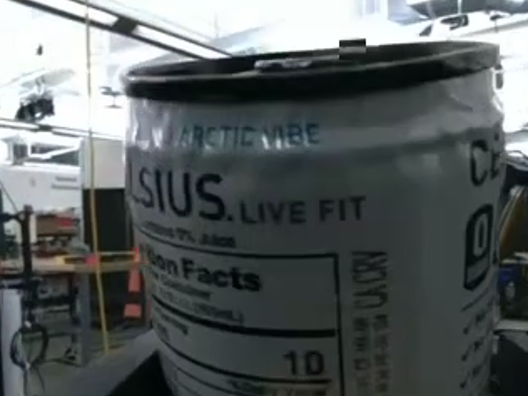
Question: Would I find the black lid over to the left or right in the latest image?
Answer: right

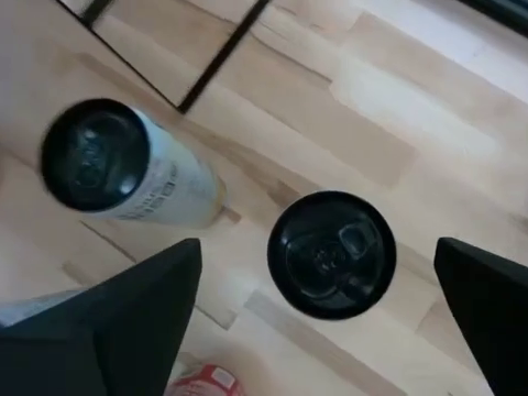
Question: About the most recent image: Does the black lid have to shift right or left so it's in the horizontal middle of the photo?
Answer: right

